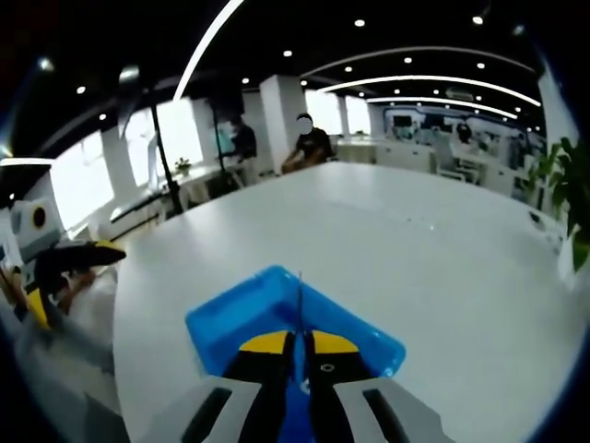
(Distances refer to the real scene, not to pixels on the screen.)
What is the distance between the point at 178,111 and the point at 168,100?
39.1cm

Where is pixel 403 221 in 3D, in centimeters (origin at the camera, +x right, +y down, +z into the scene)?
(23.0, -3.4, 38.0)

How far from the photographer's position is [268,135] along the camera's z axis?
3995mm

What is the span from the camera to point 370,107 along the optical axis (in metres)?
4.945

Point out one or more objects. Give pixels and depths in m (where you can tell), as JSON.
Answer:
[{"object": "container", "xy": [266, 318], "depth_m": 0.216}, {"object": "tweezers", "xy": [300, 300]}, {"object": "washer", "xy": [324, 366], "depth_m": 0.066}]

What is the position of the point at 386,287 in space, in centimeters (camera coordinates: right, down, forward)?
(11.8, 6.6, 23.4)

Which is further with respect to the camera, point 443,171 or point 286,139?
point 286,139

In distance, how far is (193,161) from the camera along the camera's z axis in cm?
351.4

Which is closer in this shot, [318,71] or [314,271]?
[314,271]

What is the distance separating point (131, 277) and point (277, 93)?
13.676ft

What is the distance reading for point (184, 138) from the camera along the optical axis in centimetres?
321.7

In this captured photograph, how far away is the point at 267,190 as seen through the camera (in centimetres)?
73.8

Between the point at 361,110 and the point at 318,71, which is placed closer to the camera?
the point at 318,71

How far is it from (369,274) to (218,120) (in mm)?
1944

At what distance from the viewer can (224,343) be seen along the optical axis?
185 millimetres

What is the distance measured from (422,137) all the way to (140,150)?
258.11 inches

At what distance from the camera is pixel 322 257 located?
31.4 cm

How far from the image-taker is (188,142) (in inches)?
129.96
